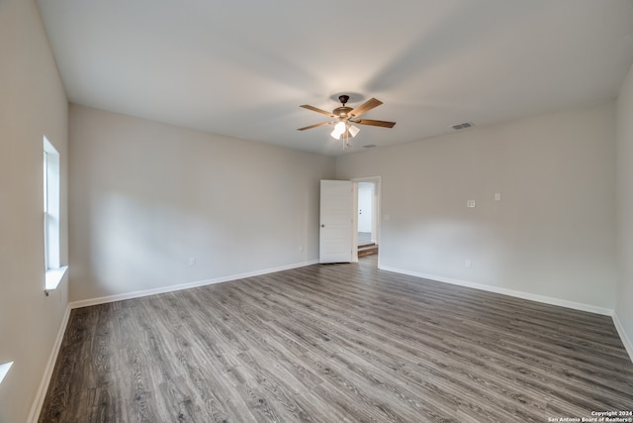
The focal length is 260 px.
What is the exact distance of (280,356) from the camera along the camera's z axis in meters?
2.51

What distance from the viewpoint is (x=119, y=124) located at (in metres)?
3.87

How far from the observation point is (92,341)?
2.73 m

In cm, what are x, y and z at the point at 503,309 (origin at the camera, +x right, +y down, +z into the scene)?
(260, 136, 364)

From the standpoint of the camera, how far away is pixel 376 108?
11.8 ft

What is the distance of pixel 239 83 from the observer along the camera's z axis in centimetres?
293

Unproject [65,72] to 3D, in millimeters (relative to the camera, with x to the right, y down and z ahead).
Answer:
(-2623, -1449, 2740)

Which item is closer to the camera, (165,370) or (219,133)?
(165,370)

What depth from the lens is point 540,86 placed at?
2.94m

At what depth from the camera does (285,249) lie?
5977 millimetres

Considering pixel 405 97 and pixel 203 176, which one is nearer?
pixel 405 97

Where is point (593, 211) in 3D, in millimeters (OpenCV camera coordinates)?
(3708, 0, 3500)

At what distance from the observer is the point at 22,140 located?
64.7 inches

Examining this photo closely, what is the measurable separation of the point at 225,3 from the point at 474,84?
261 cm

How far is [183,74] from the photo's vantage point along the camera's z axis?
275 cm

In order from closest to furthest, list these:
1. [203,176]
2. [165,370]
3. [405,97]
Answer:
[165,370] < [405,97] < [203,176]

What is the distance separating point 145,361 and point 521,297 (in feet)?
16.5

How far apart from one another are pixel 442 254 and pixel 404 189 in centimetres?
151

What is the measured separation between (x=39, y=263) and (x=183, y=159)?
278 cm

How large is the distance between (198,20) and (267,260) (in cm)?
444

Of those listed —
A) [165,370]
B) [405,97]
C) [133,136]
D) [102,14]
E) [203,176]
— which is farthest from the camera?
[203,176]

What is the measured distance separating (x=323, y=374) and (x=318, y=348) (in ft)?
1.38

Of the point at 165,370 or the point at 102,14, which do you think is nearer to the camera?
the point at 102,14
